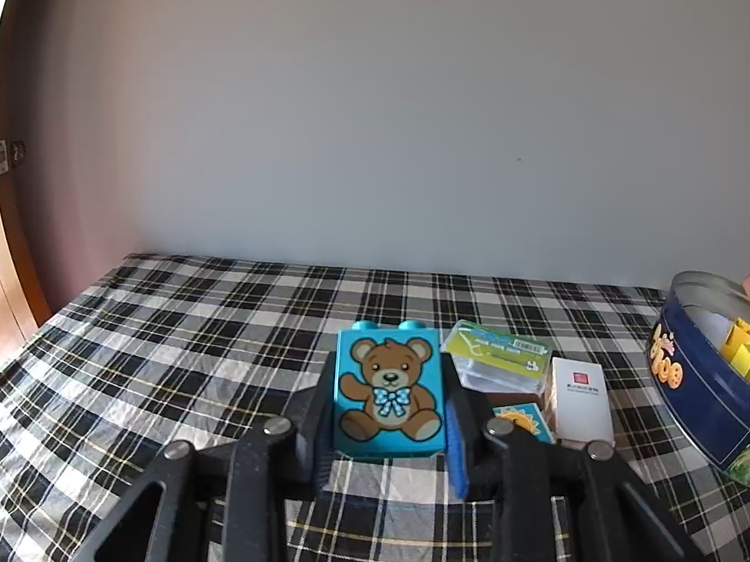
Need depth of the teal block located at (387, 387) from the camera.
9.5 centimetres

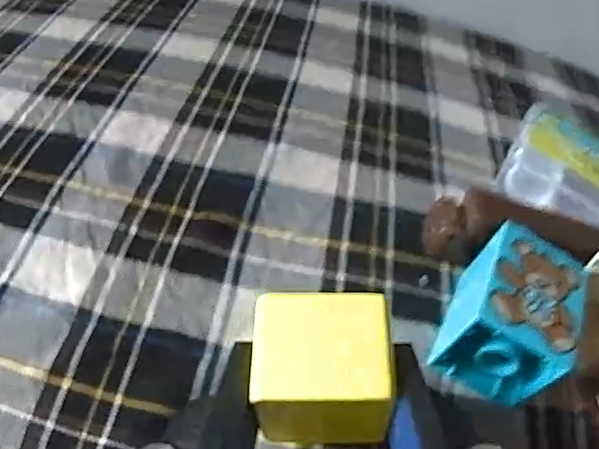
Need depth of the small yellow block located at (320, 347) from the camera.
10.3 centimetres

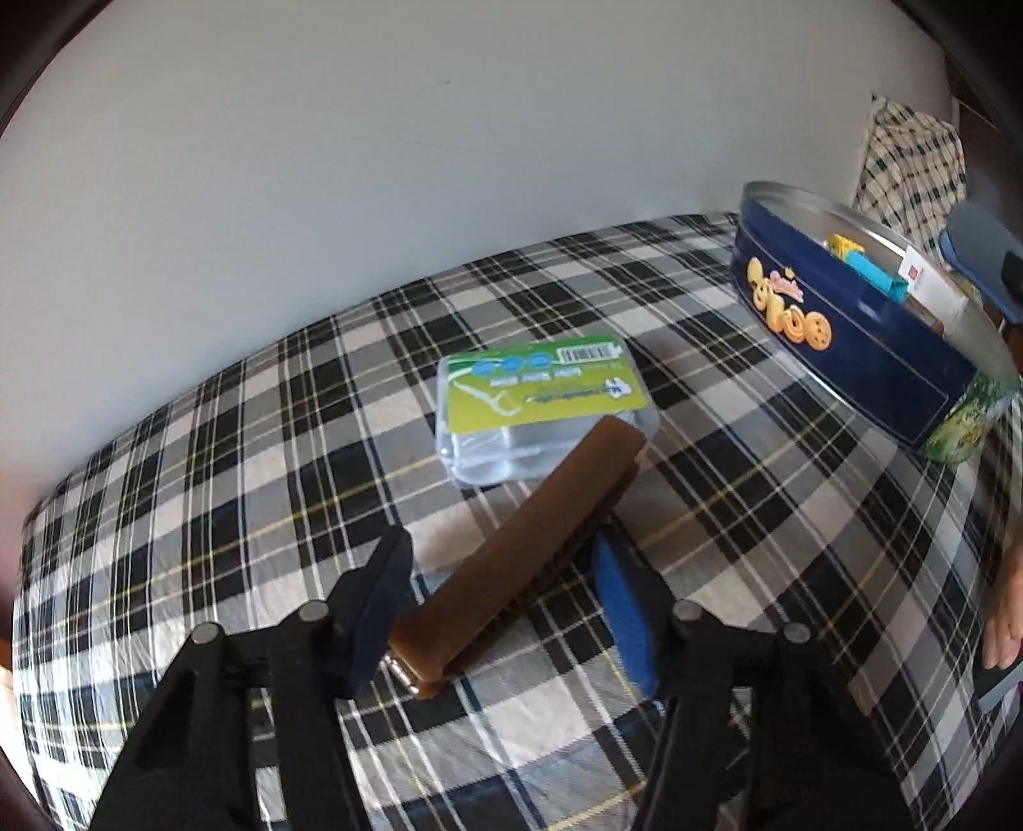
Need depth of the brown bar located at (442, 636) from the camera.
8.9 centimetres

